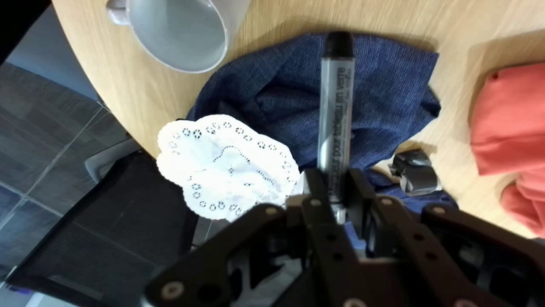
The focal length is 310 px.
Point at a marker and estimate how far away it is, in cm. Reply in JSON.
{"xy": [336, 115], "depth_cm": 15.5}
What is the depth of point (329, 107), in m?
0.156
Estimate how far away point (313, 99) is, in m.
0.421
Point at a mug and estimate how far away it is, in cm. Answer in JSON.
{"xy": [179, 34], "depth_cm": 30.6}
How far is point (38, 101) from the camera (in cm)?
171.0
